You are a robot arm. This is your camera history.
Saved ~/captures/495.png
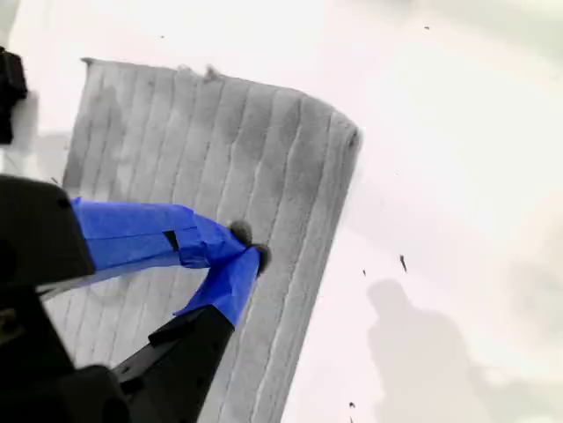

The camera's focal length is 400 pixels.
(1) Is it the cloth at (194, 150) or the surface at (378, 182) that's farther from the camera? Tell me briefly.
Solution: The cloth at (194, 150), I'd say.
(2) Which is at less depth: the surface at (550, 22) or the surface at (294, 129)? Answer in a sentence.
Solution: The surface at (550, 22) sits closer.
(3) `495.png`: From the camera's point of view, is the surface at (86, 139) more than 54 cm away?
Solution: no
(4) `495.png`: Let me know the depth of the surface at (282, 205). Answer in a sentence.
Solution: The depth is 23.3 cm.
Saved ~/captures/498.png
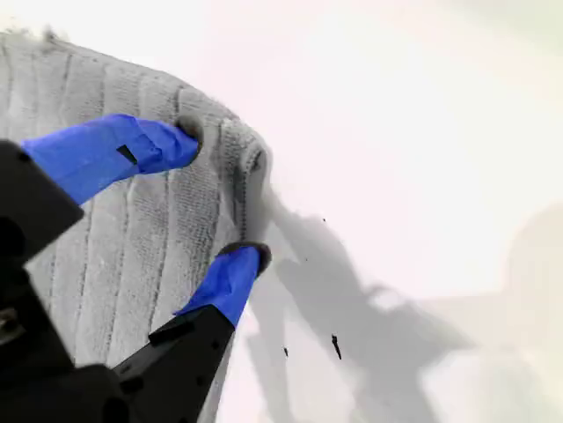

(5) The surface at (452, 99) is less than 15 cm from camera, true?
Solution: yes
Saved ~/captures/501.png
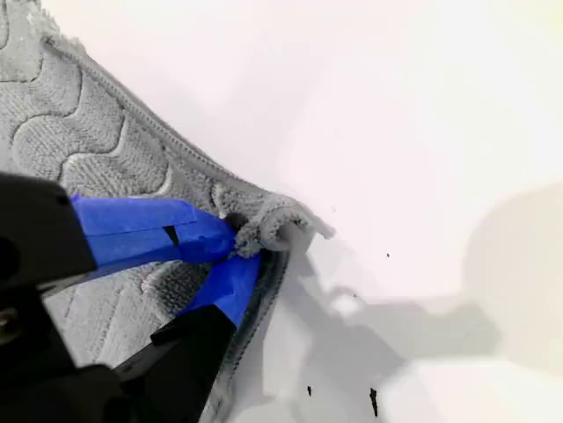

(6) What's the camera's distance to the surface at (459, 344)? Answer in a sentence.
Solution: The surface at (459, 344) sits about 10.4 cm away.
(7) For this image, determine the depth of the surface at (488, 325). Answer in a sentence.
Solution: Its depth is about 9.9 cm.
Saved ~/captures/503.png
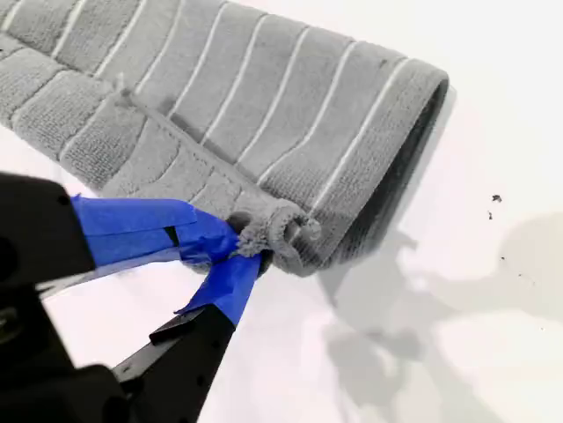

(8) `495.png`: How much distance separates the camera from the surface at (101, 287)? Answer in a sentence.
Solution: The surface at (101, 287) sits about 31.8 cm away.
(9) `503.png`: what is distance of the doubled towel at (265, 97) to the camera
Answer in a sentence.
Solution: The camera is 17.5 cm from the doubled towel at (265, 97).
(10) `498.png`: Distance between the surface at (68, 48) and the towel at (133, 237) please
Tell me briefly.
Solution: ~9.0 cm
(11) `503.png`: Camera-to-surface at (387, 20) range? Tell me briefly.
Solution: Approximately 16.5 cm.
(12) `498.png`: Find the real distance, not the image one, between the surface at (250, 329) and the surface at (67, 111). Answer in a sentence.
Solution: I get 12.6 cm.
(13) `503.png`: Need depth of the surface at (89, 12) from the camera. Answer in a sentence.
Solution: The surface at (89, 12) sits about 20.8 cm away.
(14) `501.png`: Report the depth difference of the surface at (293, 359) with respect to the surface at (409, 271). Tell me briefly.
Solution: 2.2 cm farther.
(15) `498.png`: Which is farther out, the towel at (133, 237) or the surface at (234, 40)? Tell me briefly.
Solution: Looks like the towel at (133, 237).
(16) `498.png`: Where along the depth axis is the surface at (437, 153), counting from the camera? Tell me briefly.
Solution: Roughly 11.6 cm.
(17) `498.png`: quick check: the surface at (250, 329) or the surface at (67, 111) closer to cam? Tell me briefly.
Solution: The surface at (250, 329), it seems.
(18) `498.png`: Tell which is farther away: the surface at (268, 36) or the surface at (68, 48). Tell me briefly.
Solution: The surface at (68, 48), by depth.
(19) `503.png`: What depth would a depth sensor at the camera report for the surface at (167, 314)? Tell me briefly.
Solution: Somewhere near 27.7 cm.
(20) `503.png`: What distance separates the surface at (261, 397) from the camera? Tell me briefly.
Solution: Estimated at 25.0 cm.
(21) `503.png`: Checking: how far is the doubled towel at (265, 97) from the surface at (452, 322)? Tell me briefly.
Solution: Best guess: 13.4 cm.
